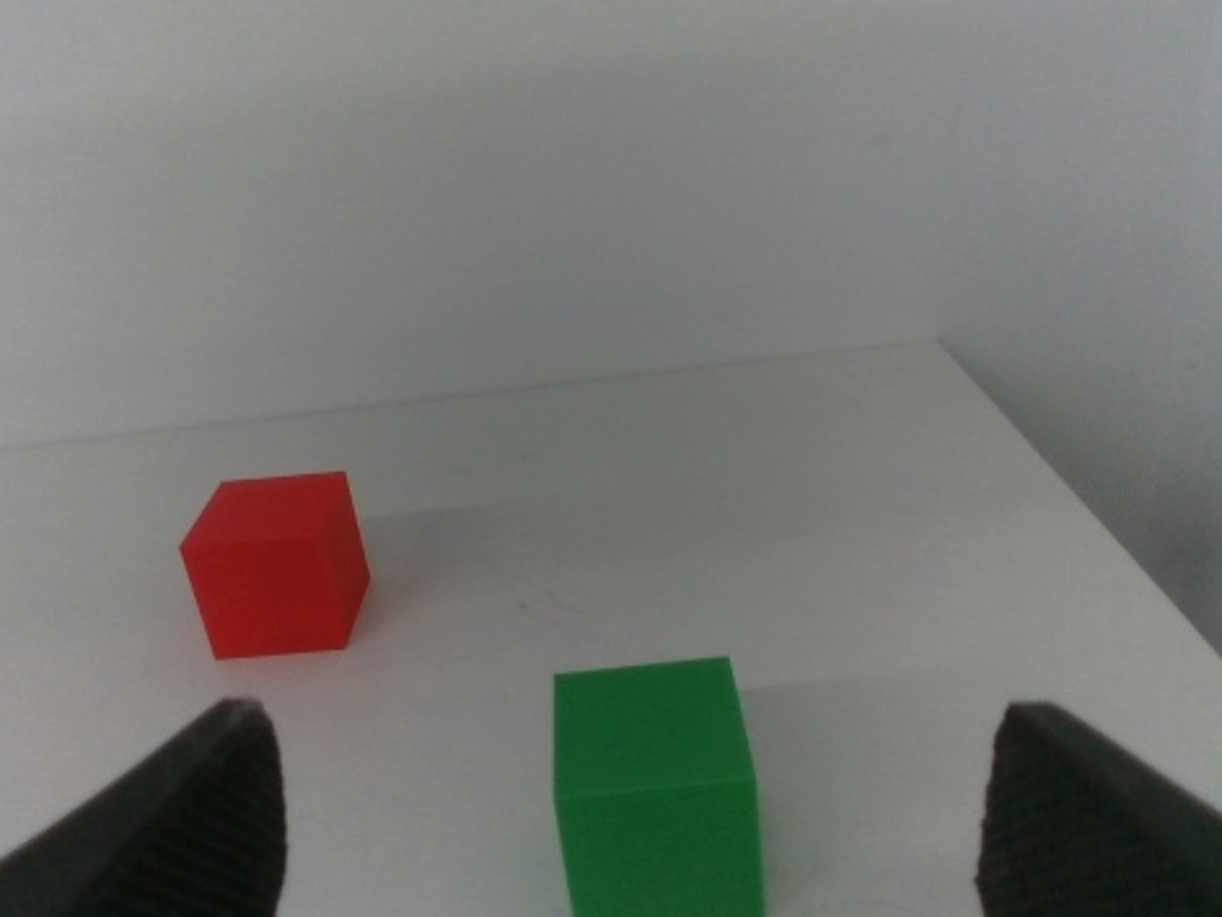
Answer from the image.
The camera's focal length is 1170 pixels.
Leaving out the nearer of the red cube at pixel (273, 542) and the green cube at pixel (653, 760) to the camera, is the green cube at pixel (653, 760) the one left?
no
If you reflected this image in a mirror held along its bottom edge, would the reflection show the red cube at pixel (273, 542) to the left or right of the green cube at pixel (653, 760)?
left
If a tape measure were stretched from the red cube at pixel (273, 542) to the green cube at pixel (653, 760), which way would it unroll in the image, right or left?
right
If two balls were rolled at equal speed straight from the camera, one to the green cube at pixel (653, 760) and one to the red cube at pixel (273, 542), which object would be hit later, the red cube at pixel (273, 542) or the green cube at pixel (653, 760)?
the red cube
